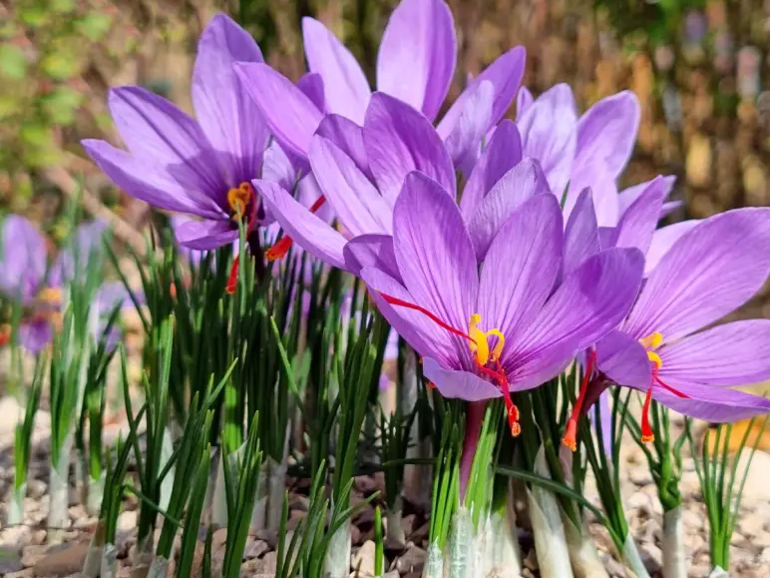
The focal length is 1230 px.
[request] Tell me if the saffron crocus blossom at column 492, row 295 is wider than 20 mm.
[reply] yep
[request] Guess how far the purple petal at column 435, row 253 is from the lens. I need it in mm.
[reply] roughly 209 mm
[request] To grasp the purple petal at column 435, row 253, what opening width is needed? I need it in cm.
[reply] roughly 1.3 cm
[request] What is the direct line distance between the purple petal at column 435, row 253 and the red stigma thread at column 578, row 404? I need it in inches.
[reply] roughly 1.5 in
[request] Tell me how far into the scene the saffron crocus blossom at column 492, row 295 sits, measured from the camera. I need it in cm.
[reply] roughly 21.4 cm
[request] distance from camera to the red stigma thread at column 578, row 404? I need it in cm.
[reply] roughly 21.8 cm
